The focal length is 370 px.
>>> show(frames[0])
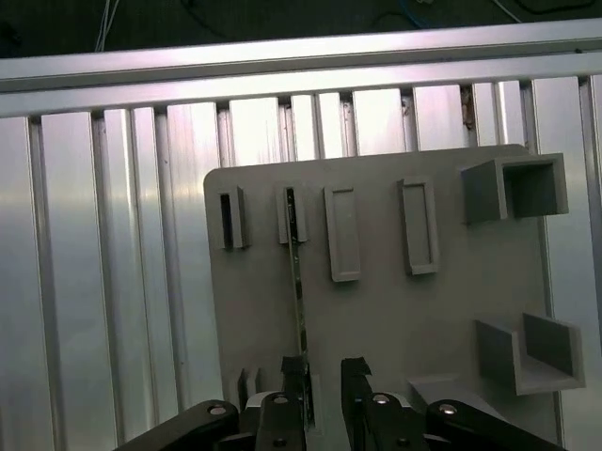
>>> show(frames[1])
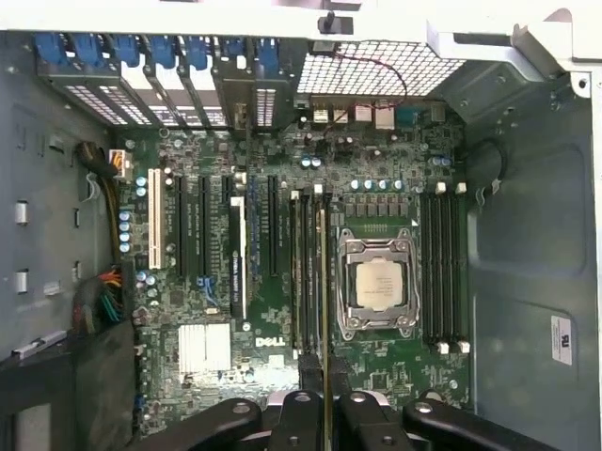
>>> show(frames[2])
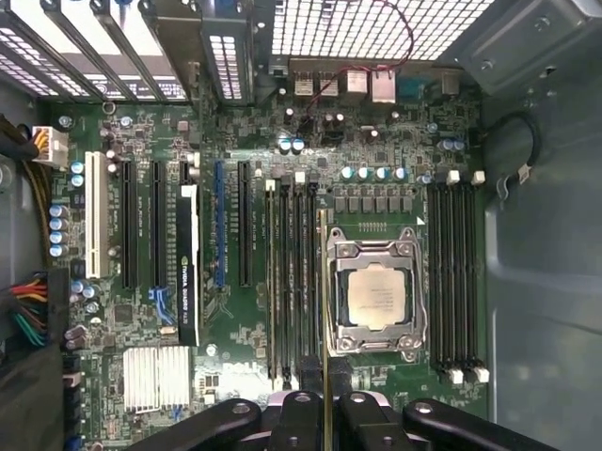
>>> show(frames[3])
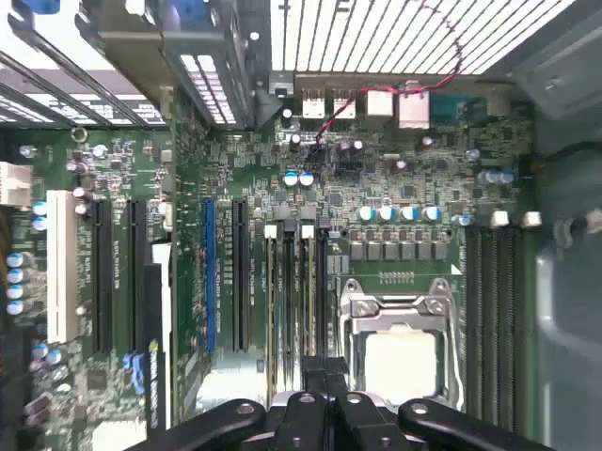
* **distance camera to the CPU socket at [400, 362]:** 22 cm.
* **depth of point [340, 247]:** 23 cm.
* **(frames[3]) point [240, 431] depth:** 9 cm.
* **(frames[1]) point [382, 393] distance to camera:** 35 cm.
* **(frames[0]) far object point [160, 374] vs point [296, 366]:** Point [160, 374].
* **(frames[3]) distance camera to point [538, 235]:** 22 cm.
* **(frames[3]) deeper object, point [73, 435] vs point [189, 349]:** Point [73, 435].
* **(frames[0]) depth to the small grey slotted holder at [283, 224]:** 21 cm.
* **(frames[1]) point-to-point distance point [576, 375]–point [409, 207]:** 18 cm.
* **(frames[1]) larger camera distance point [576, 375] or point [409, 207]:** Point [409, 207].
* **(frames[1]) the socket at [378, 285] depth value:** 34 cm.
